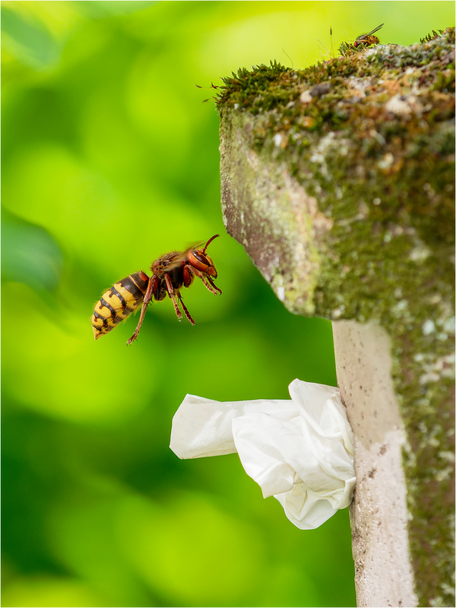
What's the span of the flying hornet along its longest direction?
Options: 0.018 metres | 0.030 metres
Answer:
0.030 metres
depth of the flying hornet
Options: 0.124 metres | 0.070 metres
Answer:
0.124 metres
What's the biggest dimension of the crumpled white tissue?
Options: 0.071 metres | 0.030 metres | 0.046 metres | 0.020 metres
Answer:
0.030 metres
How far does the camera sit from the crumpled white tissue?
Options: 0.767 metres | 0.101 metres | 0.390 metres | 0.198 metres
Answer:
0.101 metres
